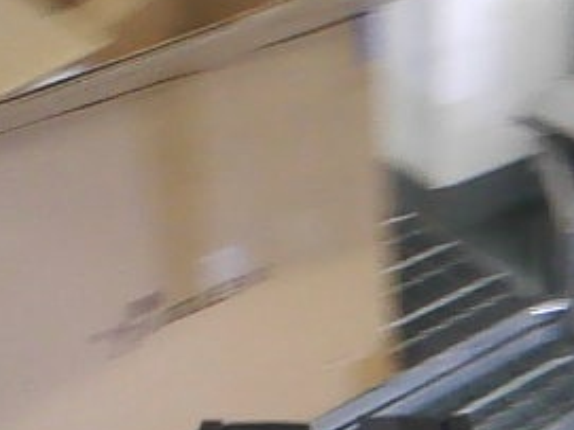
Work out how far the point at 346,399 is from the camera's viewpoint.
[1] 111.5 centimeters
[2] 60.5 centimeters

1

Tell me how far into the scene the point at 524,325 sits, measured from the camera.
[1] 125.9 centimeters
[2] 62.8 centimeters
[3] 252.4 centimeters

1

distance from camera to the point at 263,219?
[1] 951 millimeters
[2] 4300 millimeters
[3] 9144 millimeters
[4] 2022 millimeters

1

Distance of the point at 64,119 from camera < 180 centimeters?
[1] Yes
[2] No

1

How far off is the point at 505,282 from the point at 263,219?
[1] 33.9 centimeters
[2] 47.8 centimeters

2

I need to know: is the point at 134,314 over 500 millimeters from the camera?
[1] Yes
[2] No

1

